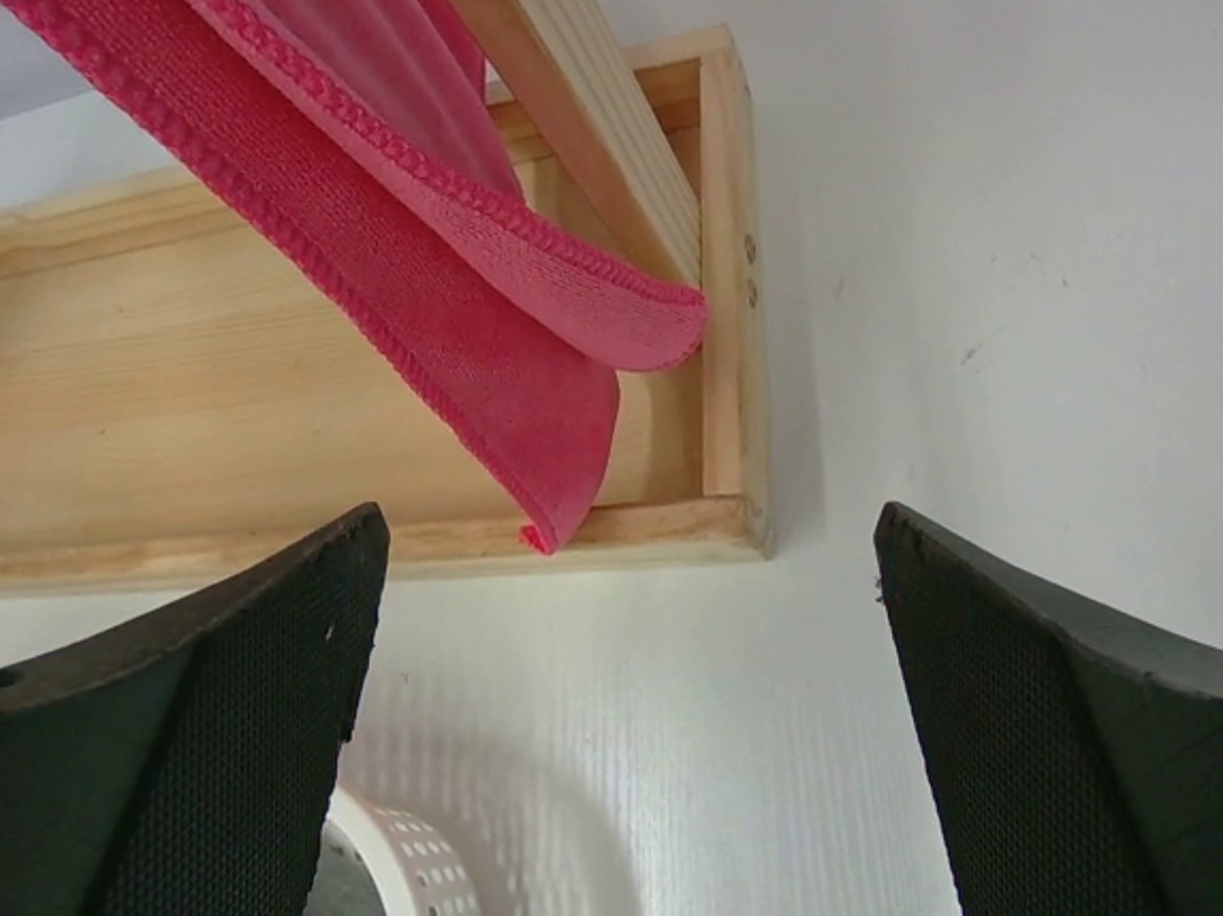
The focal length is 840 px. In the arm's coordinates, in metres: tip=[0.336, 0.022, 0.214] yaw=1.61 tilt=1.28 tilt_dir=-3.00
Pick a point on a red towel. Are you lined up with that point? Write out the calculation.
Red towel: pixel (265, 28)
Where the gripper would land, going straight down: (801, 645)
Gap right in the image ≈ -0.032 m
Gap up in the image ≈ 0.061 m
Image right, in the arm's axes = (cos(yaw), sin(yaw)) = (cos(1.61), sin(1.61)) = (-0.039, 0.999)
Image up, in the arm's axes = (-sin(yaw), cos(yaw)) = (-0.999, -0.039)
Move = gap right × image right + gap up × image up = -0.032 × (-0.039, 0.999) + 0.061 × (-0.999, -0.039) = (-0.060, -0.034) m
New position = tip + move = (0.336, 0.022) + (-0.060, -0.034) = (0.276, -0.012) m
Length of the move = √((-0.060)² + (-0.034)²) = 0.069 m
Lined up (within 0.02 m)? 0.069 ≥ 0.02, so no
